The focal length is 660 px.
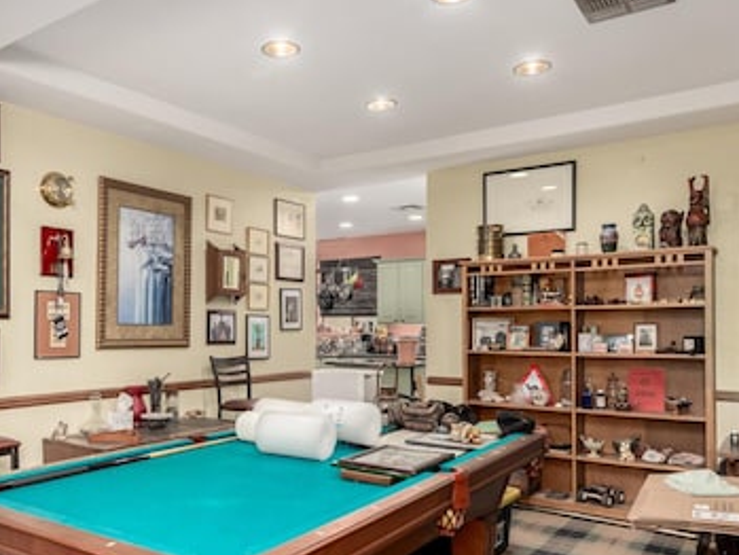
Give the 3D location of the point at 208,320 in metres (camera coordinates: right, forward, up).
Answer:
(-1.27, 5.04, -0.34)

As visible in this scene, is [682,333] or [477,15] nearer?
[477,15]

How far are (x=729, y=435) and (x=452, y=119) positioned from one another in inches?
107

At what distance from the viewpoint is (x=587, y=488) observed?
4.88 m

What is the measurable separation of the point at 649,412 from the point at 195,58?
3701mm

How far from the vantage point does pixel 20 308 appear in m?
3.65

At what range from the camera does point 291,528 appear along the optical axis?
5.65 feet

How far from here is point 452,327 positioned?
5.76 meters

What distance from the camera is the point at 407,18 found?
320cm

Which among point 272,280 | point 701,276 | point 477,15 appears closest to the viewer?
point 477,15

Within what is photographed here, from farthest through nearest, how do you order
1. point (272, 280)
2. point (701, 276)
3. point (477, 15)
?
1. point (272, 280)
2. point (701, 276)
3. point (477, 15)

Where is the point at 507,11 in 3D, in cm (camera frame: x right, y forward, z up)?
(60, 318, 118)

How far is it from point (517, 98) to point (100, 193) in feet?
8.94

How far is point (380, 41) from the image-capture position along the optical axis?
344 cm

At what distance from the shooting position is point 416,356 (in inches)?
335

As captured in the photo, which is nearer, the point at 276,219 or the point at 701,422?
the point at 701,422

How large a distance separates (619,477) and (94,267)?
393 cm

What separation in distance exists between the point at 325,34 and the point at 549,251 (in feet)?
8.68

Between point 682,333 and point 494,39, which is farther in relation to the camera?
point 682,333

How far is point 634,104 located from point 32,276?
392cm

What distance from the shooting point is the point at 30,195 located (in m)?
3.75

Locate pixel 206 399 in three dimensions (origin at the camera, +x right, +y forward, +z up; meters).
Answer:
(-1.27, 4.96, -0.95)

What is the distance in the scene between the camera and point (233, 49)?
136 inches
